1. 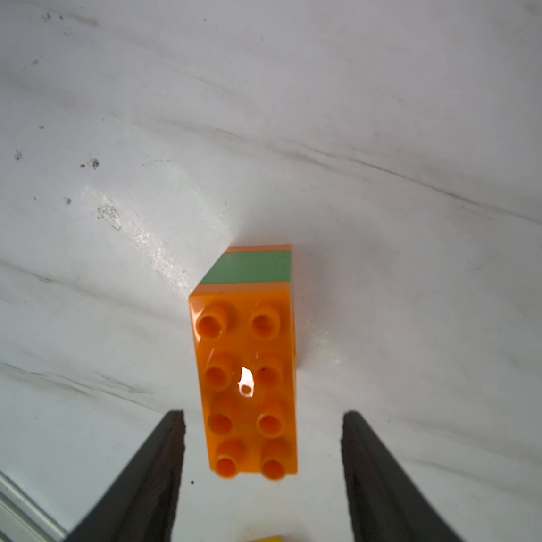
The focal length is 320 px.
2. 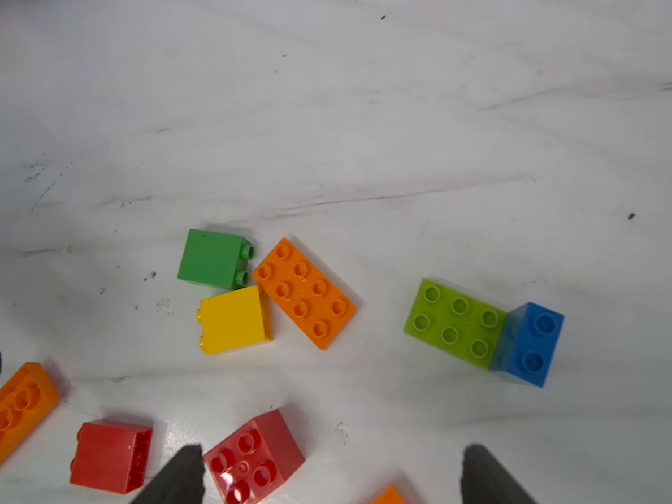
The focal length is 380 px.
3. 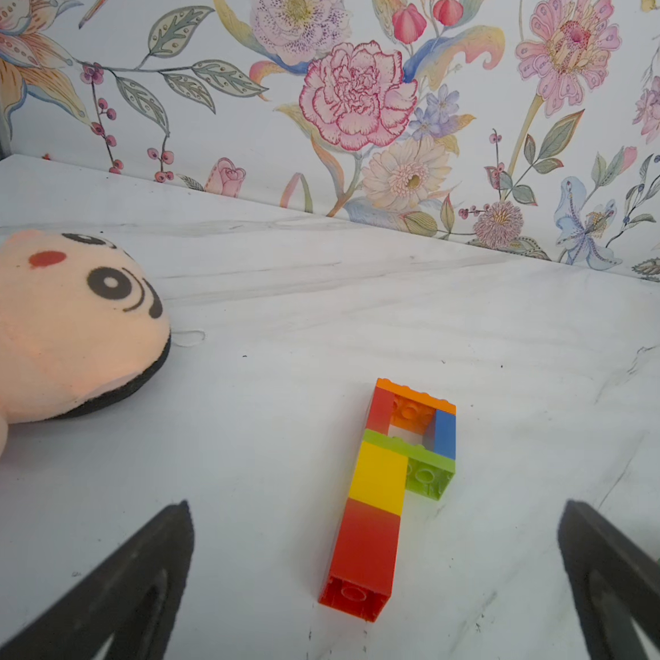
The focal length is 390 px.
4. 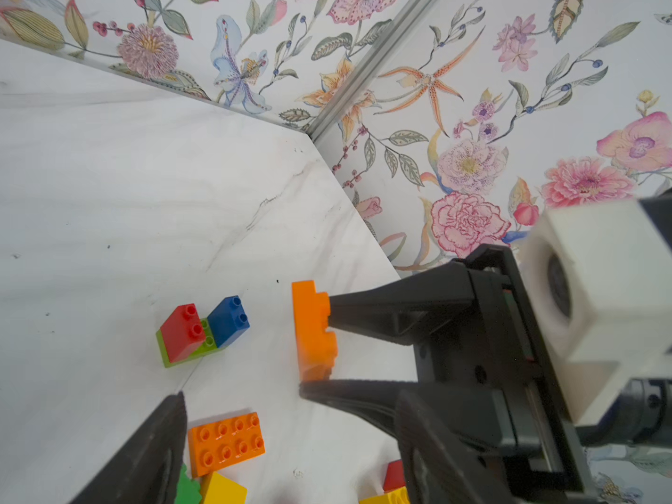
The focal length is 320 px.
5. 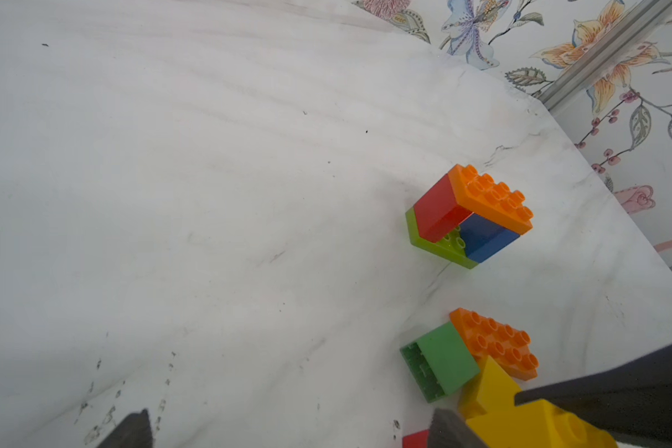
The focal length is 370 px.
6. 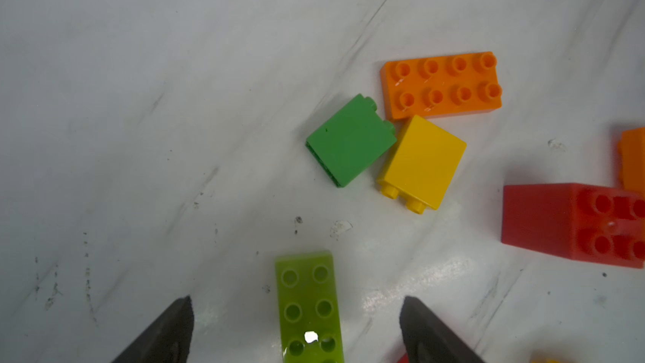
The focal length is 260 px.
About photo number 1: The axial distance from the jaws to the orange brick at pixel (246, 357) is 1.2cm.
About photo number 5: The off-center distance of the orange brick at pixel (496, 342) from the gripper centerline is 13.4cm right.
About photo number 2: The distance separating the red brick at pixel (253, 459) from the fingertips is 10.6cm.
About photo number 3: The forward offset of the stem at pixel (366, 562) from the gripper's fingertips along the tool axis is 5.4cm.
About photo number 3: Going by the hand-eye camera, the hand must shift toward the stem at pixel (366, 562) down.
